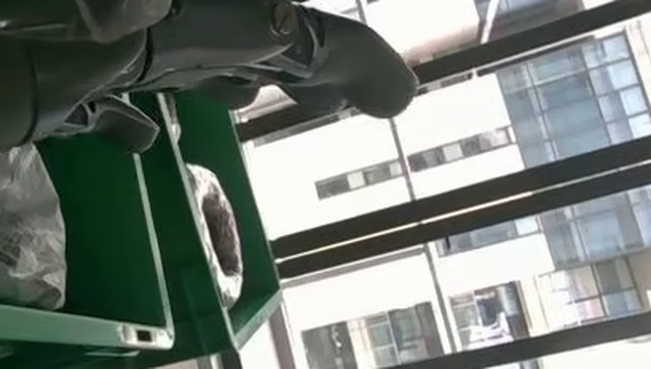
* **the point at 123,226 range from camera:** 423 millimetres
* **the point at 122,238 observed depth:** 420 millimetres
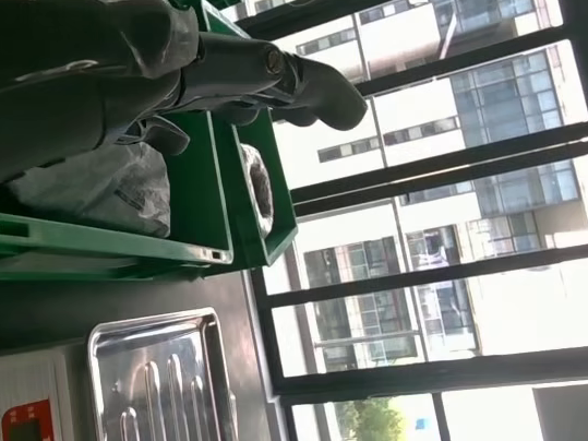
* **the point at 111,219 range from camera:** 352 millimetres
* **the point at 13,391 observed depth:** 234 millimetres
